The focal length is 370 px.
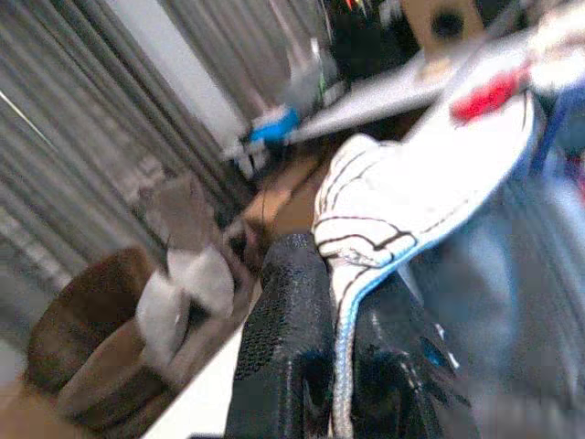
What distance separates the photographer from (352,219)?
0.260 feet

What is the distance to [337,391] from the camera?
0.061 meters

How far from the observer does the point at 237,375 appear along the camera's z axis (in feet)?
0.200

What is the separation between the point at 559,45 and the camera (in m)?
0.779

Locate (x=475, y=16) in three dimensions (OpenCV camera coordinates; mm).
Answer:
(500, -572, 998)

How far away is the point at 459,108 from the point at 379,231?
90.0 centimetres

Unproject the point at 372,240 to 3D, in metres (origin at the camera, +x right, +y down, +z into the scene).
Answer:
(0.015, 0.003, 0.071)

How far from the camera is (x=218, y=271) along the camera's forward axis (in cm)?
115.5

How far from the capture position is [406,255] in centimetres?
6.9

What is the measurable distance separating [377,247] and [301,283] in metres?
0.016

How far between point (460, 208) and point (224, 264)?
1.117 m

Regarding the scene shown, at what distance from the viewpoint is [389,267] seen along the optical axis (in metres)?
0.067

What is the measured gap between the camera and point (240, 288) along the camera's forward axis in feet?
3.861

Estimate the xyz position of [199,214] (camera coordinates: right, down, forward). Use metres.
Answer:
(-0.302, -0.031, 1.193)

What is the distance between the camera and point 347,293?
2.58 inches

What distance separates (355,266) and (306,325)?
1.5cm
